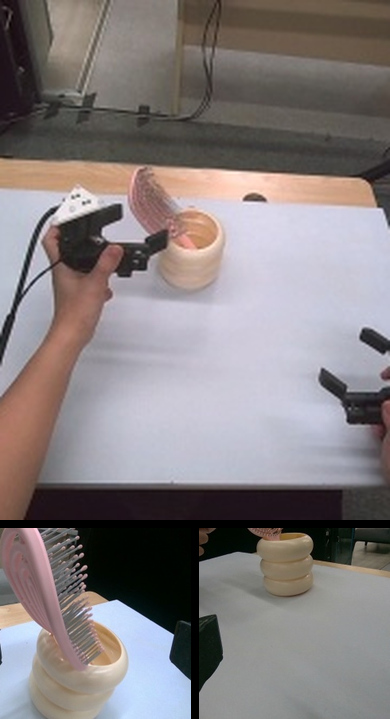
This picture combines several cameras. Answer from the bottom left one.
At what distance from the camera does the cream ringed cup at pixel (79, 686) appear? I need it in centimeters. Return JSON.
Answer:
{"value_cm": 16.1}
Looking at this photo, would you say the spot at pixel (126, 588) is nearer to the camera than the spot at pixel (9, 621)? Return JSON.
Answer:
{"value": false}
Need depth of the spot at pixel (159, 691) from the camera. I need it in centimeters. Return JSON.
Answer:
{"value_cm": 30.9}
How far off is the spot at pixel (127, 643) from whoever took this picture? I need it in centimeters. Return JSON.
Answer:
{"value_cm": 39.5}
